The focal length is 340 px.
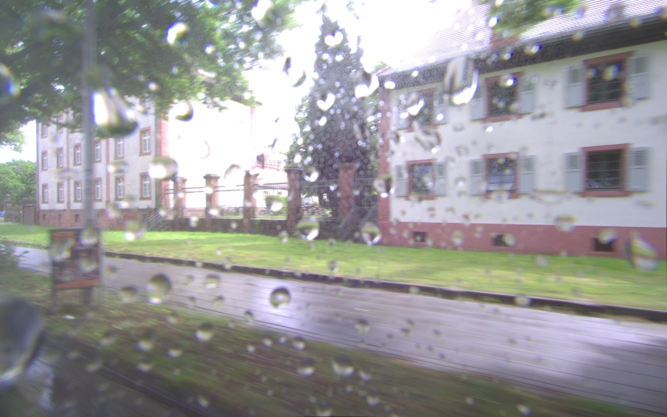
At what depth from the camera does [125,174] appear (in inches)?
1098

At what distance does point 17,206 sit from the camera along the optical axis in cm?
4048

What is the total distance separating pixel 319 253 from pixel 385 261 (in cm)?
249

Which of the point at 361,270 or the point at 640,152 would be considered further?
the point at 640,152

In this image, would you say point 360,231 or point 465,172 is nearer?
point 465,172

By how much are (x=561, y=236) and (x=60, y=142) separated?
42857 mm

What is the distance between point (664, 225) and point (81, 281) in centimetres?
1544

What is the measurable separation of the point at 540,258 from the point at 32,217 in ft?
159

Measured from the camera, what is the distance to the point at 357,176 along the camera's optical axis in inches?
688

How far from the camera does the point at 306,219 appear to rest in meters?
18.3

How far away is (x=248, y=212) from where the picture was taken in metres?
20.4

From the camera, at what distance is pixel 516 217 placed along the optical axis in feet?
42.8

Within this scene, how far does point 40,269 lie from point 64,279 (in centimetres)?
484

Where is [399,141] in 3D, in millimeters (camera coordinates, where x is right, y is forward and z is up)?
(2966, 15467, 3194)

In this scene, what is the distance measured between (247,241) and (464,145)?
32.1 feet

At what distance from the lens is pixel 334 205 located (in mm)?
18594

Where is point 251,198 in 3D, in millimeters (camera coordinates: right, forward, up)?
(-4922, 20334, 947)

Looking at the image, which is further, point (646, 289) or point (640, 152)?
point (640, 152)

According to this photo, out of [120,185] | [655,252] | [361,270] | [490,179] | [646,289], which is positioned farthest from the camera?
[120,185]

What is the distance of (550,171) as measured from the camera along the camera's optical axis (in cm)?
1245

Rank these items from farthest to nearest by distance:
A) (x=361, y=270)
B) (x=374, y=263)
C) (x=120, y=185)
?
(x=120, y=185) > (x=374, y=263) > (x=361, y=270)

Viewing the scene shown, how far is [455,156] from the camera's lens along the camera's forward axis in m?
14.2

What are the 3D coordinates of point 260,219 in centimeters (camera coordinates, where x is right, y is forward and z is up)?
(-432, 1996, -26)
